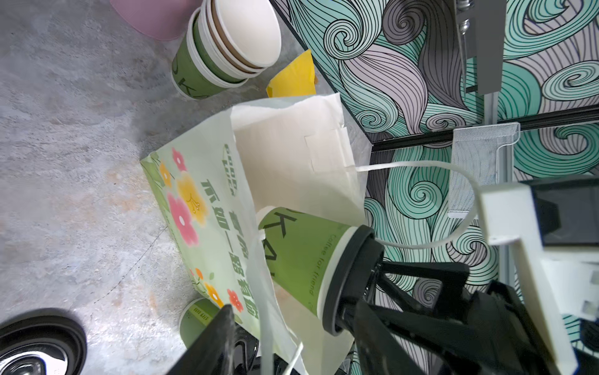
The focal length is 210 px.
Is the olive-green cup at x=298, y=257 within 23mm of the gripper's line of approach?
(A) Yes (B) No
B
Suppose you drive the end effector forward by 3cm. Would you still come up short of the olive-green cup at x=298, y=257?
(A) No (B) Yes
B
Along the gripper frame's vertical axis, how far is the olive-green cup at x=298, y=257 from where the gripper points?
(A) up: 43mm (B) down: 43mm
B
